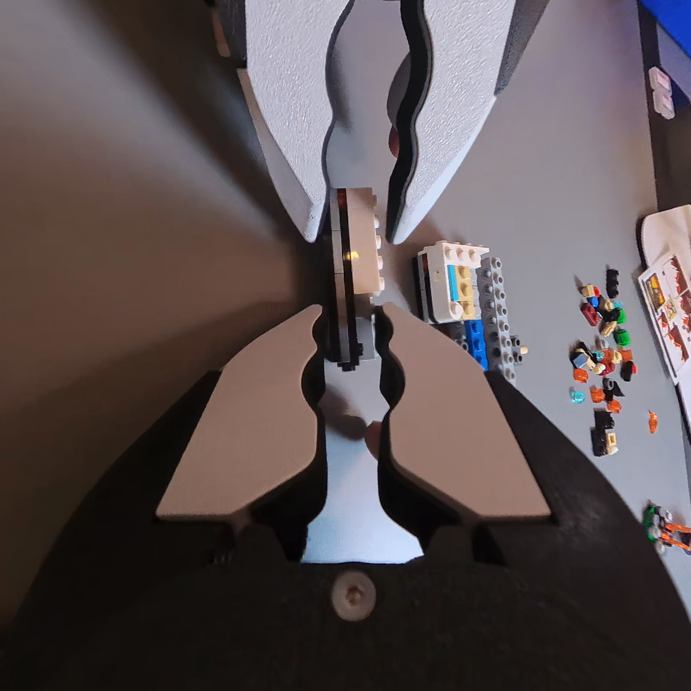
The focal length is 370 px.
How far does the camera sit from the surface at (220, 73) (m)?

Looks like 0.135 m.

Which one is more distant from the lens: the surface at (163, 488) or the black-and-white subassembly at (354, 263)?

I'd go with the black-and-white subassembly at (354, 263).

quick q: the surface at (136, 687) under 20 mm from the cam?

No.

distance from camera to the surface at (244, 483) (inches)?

It's roughly 2.7 in from the lens.

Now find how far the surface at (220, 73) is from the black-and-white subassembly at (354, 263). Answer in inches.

Best guess: 3.4 in.

